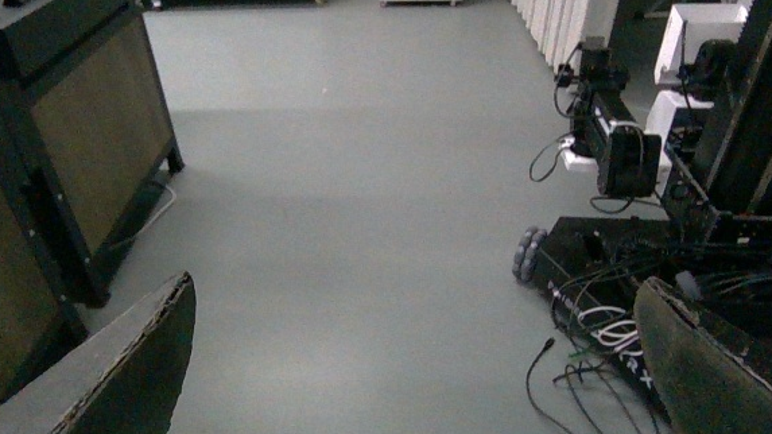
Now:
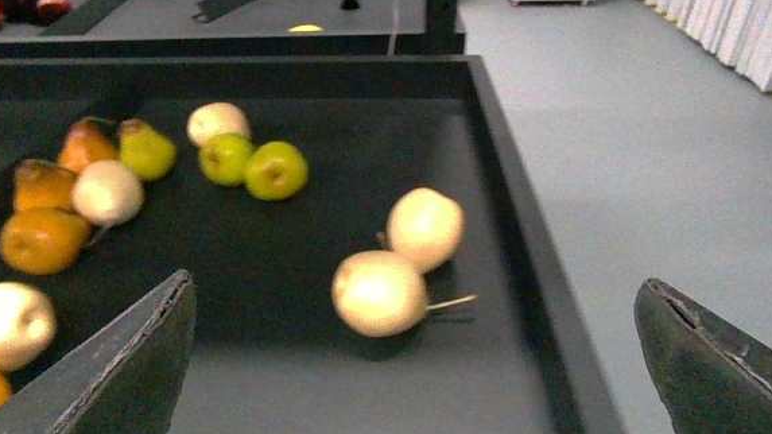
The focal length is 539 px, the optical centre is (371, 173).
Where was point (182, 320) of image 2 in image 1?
on the gripper
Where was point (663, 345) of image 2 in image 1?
on the gripper
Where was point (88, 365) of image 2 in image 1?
on the gripper
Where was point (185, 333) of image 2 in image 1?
on the gripper
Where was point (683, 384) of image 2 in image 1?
on the gripper
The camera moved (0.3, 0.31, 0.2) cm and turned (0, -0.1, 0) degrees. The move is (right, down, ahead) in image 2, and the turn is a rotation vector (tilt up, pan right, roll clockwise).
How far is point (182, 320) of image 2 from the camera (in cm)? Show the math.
In image 1: it moves with the camera, so can't triangulate
Depth by eye ≈ 9.2 cm
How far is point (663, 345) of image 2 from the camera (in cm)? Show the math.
In image 1: it moves with the camera, so can't triangulate
Depth by eye ≈ 9.1 cm
